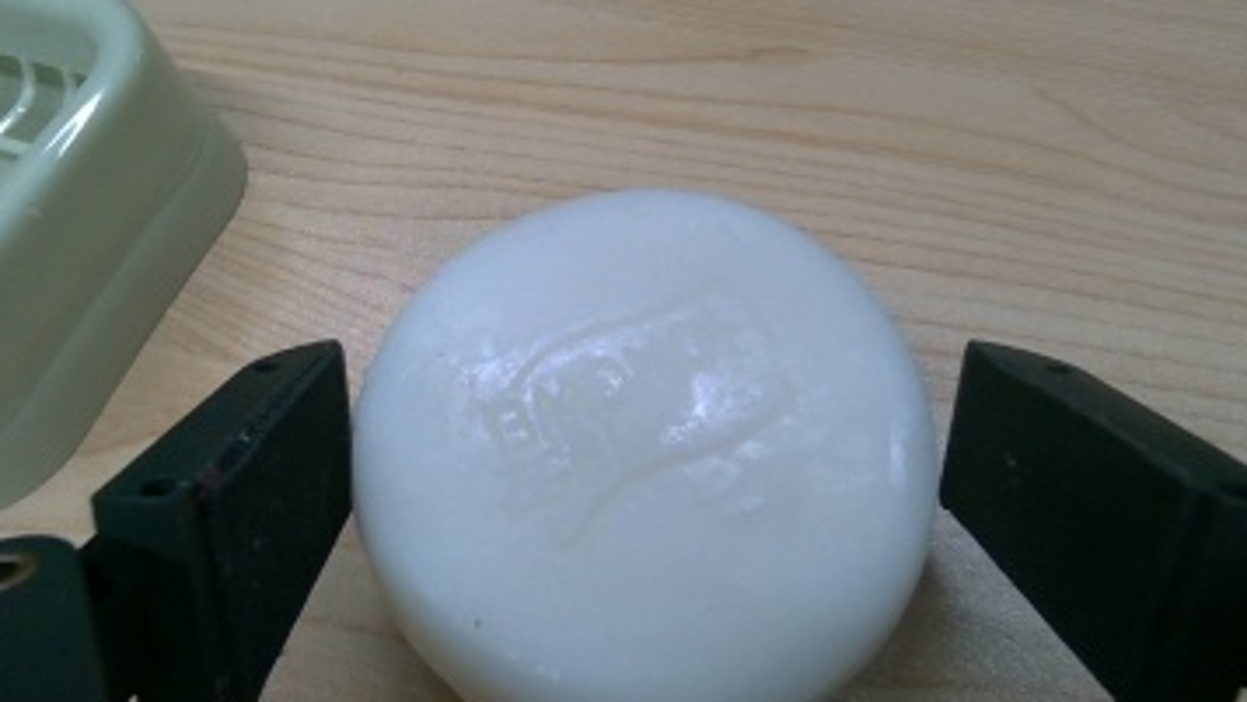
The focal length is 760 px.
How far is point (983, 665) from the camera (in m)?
0.100
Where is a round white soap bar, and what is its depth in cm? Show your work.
Location: (644, 448)
Edges: (391, 603), (904, 347)
Apparent size = √((904 − 391)² + (603 − 347)²) = 573 px
Actual size ≈ 6.1 cm
Depth = focal length × actual size / apparent size = 760 × 6.1 / 573 = 8.1 cm
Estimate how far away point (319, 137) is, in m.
0.150
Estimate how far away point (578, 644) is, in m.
0.070
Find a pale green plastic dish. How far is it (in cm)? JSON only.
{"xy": [50, 172], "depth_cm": 10.7}
